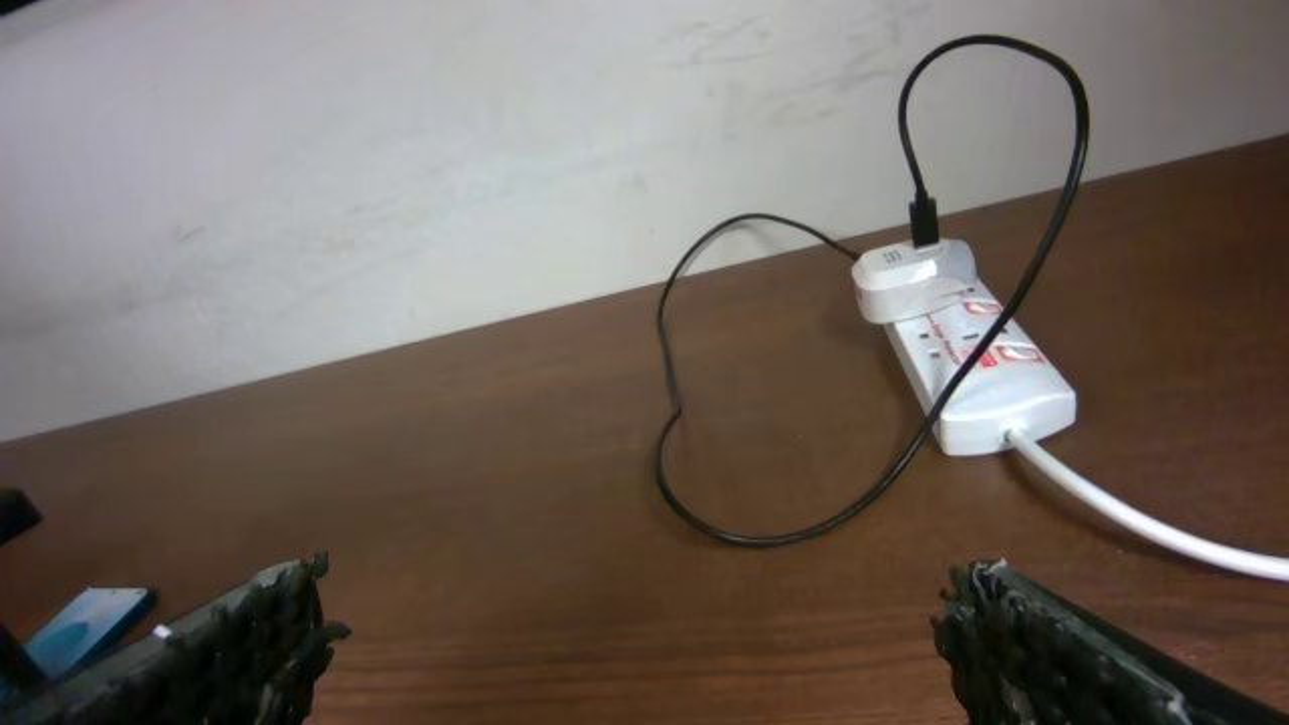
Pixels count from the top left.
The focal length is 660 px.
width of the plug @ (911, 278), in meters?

Something like 0.046 meters.

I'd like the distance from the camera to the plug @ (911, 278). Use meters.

The camera is 0.386 meters from the plug @ (911, 278).

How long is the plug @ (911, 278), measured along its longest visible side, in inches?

Approximately 2.7 inches.

